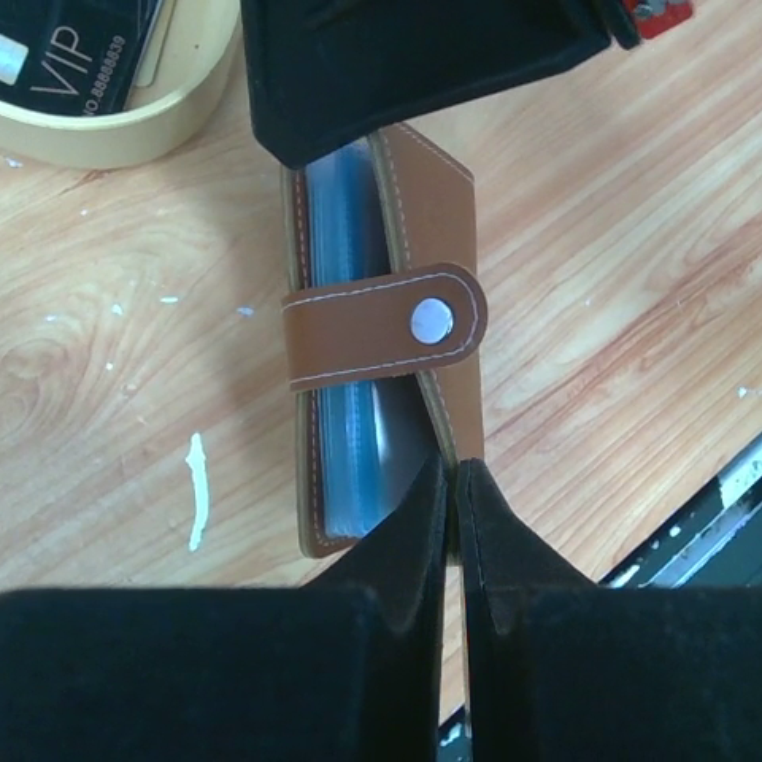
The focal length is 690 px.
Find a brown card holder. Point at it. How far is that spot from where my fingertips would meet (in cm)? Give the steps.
Where the fingertips would meet: at (459, 473), depth ≈ 14.9 cm
Brown card holder: at (350, 329), depth ≈ 14.6 cm
Ahead = object depth - fingertip depth = 14.6 - 14.9 = -0.3 cm
Right of the fingertips ≈ -2.3 cm
Down from the fingertips ≈ -3.1 cm
Straight-line distance = sqrt(ahead^2 + right^2 + down^2) = sqrt((-0.3)^2 + (-2.3)^2 + (-3.1)^2) = 3.9 cm
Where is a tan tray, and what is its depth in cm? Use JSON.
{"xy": [111, 142], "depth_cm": 16.2}
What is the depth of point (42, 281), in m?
0.186
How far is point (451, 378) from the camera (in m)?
0.157
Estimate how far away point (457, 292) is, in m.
0.141
